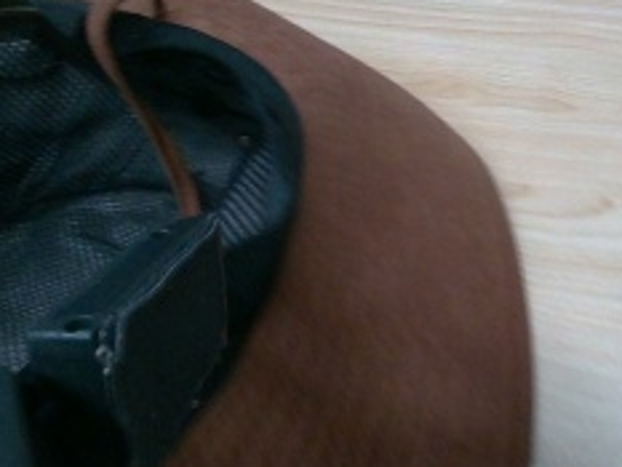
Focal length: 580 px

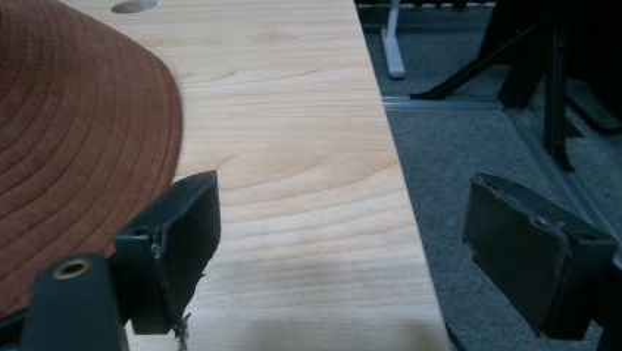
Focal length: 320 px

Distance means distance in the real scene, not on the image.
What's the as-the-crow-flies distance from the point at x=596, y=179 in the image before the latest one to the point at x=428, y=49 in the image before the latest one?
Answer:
The distance from the point at x=596, y=179 in the image before the latest one to the point at x=428, y=49 in the image before the latest one is 124 millimetres.
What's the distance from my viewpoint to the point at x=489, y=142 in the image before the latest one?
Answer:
The point at x=489, y=142 in the image before the latest one is at a depth of 252 millimetres.
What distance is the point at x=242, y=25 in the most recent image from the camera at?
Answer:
The point at x=242, y=25 in the most recent image is at a depth of 315 millimetres.
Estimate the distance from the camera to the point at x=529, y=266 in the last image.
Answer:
The distance between the lens and the point at x=529, y=266 in the last image is 70 millimetres.
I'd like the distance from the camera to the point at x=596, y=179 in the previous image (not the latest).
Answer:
The point at x=596, y=179 in the previous image (not the latest) is at a depth of 226 millimetres.
